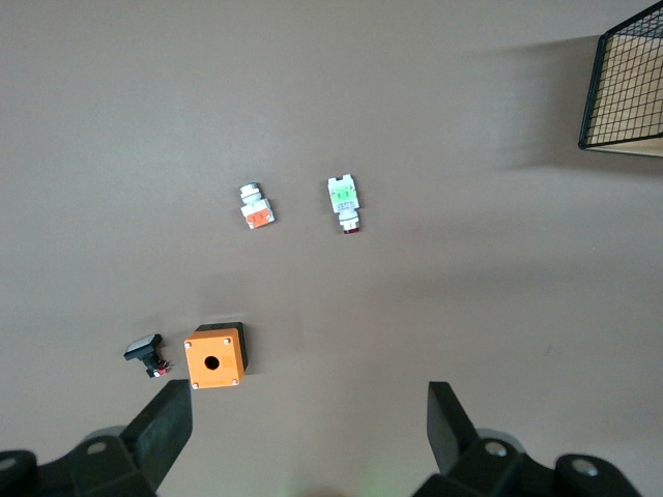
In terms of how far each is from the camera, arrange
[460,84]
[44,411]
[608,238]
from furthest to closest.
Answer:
[44,411] > [608,238] > [460,84]

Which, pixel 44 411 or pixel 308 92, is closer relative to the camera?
pixel 308 92

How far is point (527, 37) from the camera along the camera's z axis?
564 millimetres

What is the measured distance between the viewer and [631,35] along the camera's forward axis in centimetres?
53.8

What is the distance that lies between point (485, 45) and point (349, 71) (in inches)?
7.71

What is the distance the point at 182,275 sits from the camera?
0.62 metres

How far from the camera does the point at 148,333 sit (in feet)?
2.10

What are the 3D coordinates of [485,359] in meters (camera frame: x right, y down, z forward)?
(0.244, 0.173, 0.648)

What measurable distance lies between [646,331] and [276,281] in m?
0.60

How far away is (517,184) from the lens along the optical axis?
599 millimetres

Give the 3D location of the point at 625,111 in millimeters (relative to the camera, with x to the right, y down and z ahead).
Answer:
(372, -182, 510)

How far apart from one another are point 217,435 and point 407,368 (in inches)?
13.38

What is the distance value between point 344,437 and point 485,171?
0.49 meters

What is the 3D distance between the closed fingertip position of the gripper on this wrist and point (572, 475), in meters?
0.10

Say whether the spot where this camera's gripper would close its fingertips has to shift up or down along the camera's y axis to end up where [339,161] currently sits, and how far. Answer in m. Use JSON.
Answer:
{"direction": "up", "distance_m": 0.198}

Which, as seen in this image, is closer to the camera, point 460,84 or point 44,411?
point 460,84

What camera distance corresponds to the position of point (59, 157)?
1.943 feet

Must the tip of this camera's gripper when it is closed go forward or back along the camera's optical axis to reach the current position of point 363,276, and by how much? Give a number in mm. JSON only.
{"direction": "forward", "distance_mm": 460}

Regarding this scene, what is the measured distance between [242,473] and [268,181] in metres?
0.50

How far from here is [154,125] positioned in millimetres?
584

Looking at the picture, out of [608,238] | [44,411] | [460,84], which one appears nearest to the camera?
[460,84]

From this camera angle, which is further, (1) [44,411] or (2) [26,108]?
(1) [44,411]

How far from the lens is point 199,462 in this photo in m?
0.68

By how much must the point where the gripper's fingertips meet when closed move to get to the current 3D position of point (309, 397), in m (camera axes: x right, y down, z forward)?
(-0.032, 0.175, 0.496)

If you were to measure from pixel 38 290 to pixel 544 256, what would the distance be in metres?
0.79

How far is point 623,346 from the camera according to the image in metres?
0.64

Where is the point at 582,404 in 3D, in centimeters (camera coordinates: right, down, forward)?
(41.2, 25.2, 66.2)
